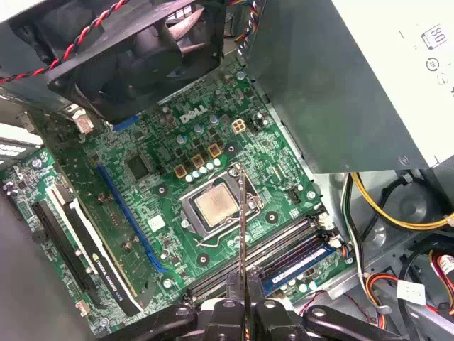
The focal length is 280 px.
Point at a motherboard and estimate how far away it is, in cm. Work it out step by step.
Pixel: (128, 204)
Opposite edges: (40, 242), (301, 165)
Apparent span = √((301 - 40)² + (242 - 165)²) = 272 px
Real span ≈ 24.8 cm
Depth = focal length × real span / apparent span = 280 × 24.8 / 272 = 25.5 cm
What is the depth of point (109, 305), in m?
0.246
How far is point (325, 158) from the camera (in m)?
0.227
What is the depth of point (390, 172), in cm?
28.6
